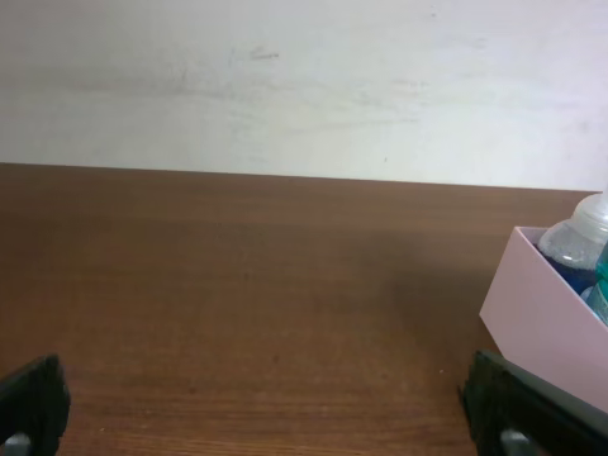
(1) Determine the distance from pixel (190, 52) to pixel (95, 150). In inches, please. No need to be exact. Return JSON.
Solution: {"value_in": 8}
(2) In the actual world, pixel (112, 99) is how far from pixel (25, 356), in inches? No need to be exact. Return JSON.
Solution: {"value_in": 15}
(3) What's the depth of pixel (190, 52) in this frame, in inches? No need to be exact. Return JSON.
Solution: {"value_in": 21}
